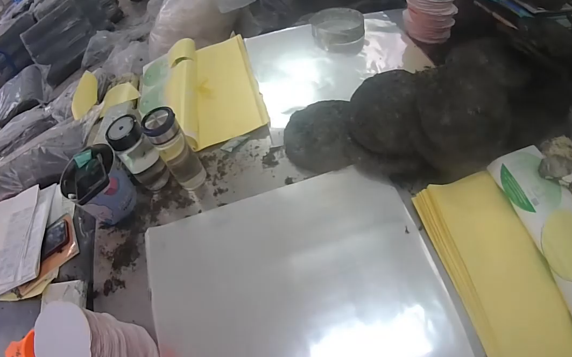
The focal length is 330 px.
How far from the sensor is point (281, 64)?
35.85 inches

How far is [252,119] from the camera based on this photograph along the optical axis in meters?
0.78

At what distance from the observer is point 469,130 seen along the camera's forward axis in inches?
22.55

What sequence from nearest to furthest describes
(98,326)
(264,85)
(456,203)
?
(98,326), (456,203), (264,85)

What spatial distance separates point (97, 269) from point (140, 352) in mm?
246

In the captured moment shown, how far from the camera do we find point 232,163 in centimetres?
73.4

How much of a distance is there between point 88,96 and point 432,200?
3.105ft

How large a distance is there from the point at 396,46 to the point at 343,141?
1.483 ft

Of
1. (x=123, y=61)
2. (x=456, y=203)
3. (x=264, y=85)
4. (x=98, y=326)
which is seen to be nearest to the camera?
(x=98, y=326)

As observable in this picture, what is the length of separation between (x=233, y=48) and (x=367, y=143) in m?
0.58

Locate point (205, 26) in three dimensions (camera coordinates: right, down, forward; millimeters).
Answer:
(-486, -925, 1810)

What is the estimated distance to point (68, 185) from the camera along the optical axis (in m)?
0.63

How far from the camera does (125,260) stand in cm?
62.9

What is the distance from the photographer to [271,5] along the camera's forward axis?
64.29 inches

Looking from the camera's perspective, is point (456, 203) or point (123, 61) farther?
point (123, 61)

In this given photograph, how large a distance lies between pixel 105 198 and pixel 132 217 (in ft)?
0.32

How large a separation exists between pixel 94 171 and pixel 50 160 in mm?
261

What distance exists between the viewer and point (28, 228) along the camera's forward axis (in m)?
0.68

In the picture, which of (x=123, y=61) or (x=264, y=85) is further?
(x=123, y=61)

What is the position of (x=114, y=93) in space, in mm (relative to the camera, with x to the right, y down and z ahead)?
(-532, -274, 905)

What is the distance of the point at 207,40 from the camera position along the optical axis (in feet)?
6.32

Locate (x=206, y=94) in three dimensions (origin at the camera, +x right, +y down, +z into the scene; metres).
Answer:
(-0.215, -0.230, 0.862)
